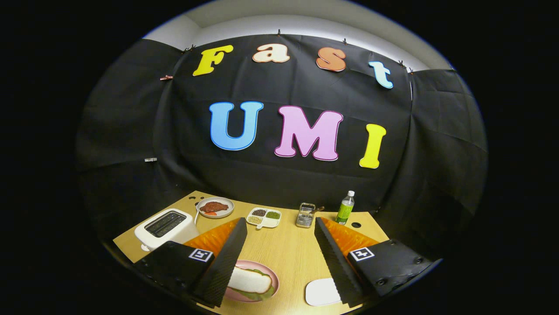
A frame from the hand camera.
d_depth(the spot at (278, 166), the divided dish at pixel (263, 218)): 15.0cm
closer: the spot at (177, 157) or the white cap at pixel (351, 193): The white cap at pixel (351, 193)
camera depth of the small metal rack at pixel (305, 215): 60.8cm
the spot at (248, 263) depth (from camera): 32.5cm
the spot at (230, 183) depth: 81.7cm
the spot at (188, 173) camera range: 84.0cm
